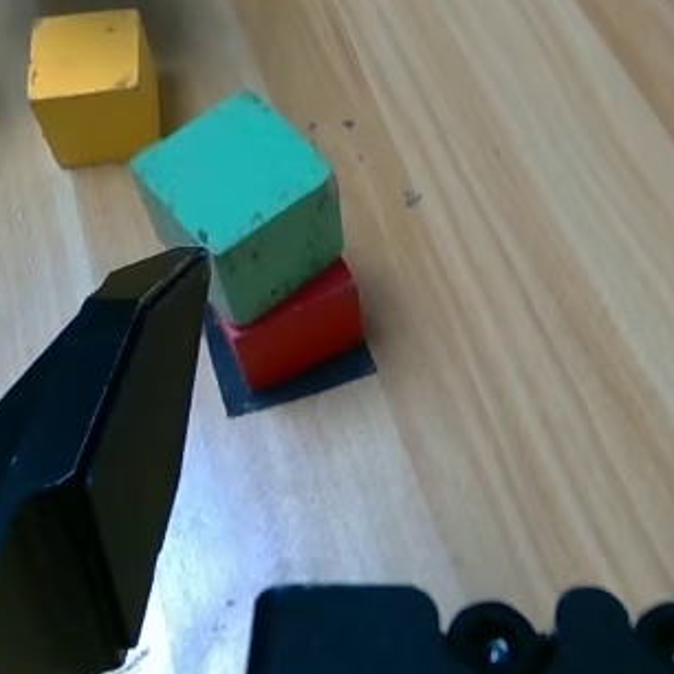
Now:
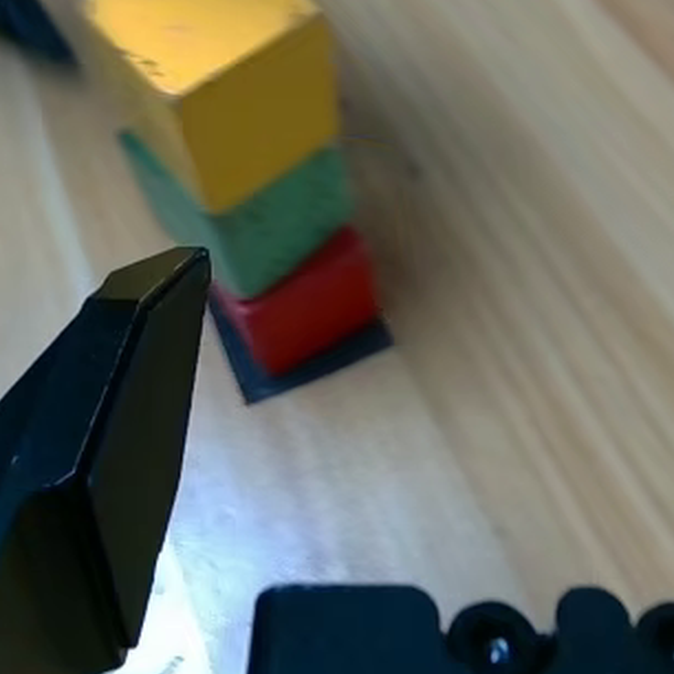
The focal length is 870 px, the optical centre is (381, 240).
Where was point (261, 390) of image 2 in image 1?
[245, 405]
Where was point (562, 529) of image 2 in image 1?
[514, 566]
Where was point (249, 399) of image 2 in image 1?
[233, 413]
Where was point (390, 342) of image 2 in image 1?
[373, 368]
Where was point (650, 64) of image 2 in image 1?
[651, 115]
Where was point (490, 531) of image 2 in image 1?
[446, 561]
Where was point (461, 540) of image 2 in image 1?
[418, 567]
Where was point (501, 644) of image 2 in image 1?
on the gripper
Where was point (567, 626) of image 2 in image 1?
on the gripper
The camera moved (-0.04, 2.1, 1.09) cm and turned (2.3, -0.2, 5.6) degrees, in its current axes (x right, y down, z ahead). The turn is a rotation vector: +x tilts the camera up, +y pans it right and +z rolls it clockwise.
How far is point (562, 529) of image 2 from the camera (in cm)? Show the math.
Same point in image 1: (514, 566)
Lens distortion: small
Corrected for the turn = (514, 566) rotated by (-2.3, 0.2, -5.6) degrees = (553, 592)
Parallax in y = 592 - 529 = 63 px
Pixels from centre = 592 - 240 = 352 px
Depth = (focal length * move down - pixels from centre * move ahead) / parallax = (870 * 2.1 - 352 * 1.09) / 63 = (1827 - 383.68) / 63 = 1443.32 / 63 = 22.9 cm
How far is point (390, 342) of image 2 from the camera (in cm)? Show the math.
Same point in image 1: (373, 368)
Lens distortion: small
Corrected for the turn = (373, 368) rotated by (-2.3, 0.2, -5.6) degrees = (390, 404)
Parallax in y = 404 - 342 = 62 px
Pixels from centre = 404 - 240 = 164 px
Depth = (focal length * move down - pixels from centre * move ahead) / parallax = (870 * 2.1 - 164 * 1.09) / 62 = (1827 - 178.76) / 62 = 1648.24 / 62 = 26.6 cm
